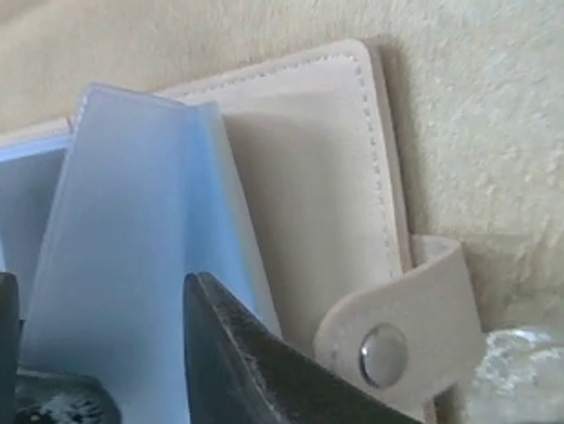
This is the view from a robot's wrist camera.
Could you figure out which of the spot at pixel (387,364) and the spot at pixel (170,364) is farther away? the spot at pixel (170,364)
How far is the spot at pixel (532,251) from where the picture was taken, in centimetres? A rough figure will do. approx. 16 cm
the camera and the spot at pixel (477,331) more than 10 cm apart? yes
